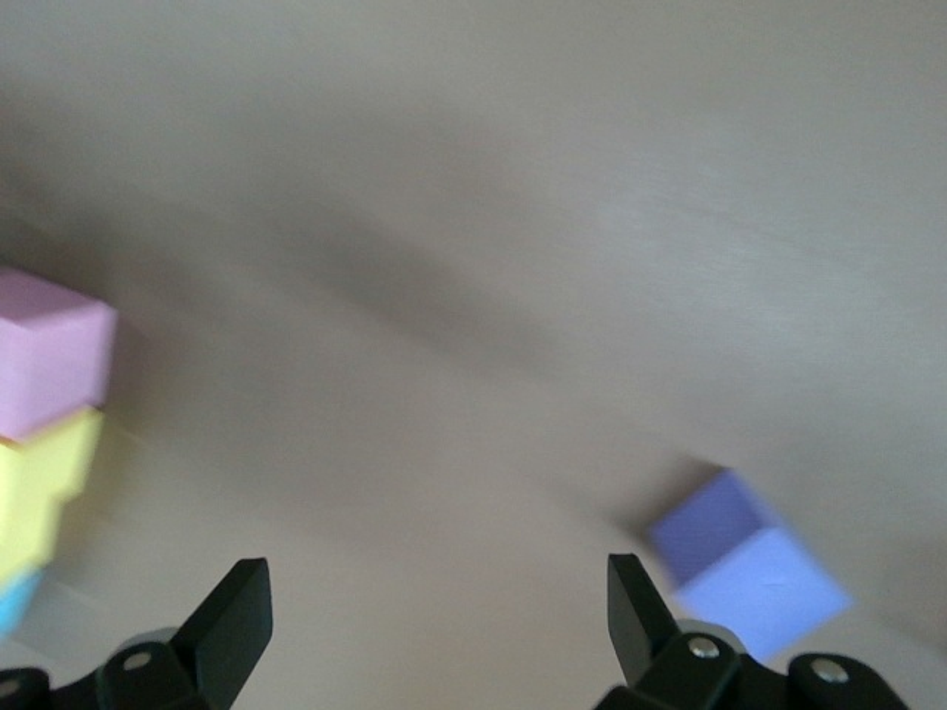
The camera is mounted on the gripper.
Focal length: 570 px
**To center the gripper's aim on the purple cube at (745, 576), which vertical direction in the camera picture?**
down

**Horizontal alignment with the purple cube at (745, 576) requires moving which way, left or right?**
right

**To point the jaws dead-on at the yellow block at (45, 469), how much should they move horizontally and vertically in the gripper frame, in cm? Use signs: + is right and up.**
[-24.3, -2.6]

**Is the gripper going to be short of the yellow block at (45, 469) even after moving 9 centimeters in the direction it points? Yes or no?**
yes

